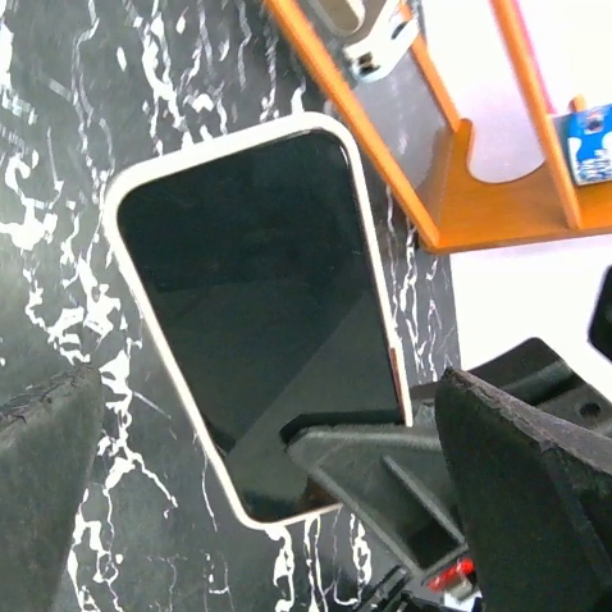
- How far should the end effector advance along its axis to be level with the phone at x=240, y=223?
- About 3.9 cm
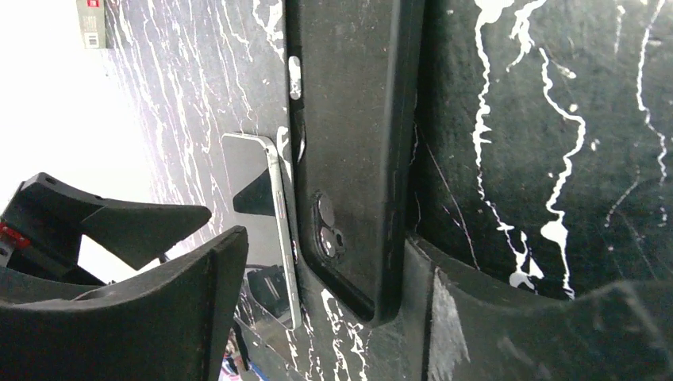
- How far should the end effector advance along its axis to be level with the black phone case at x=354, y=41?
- About 4.2 cm
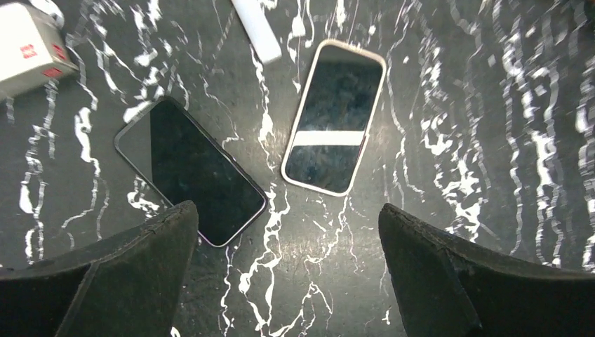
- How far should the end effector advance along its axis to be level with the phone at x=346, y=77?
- About 18.9 cm
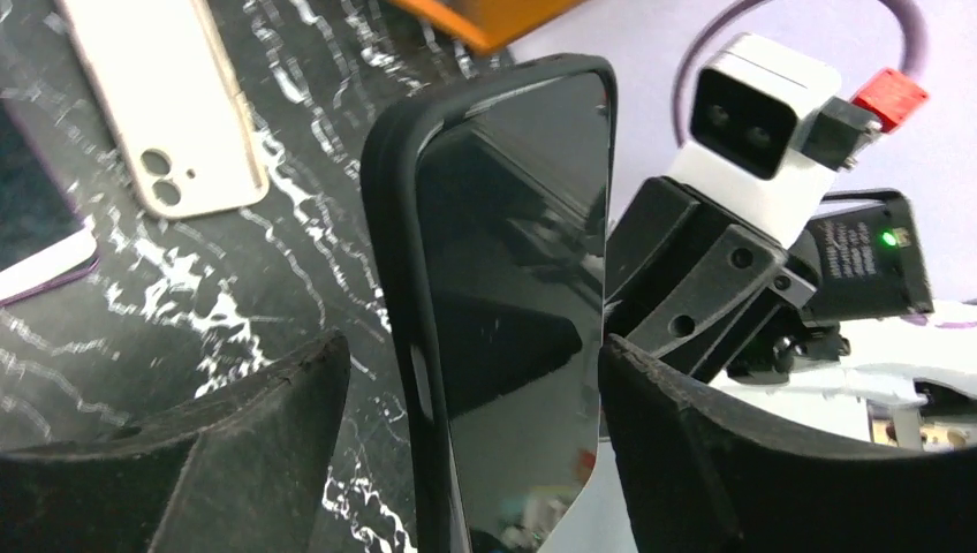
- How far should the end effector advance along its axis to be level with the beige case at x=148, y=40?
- About 21.1 cm
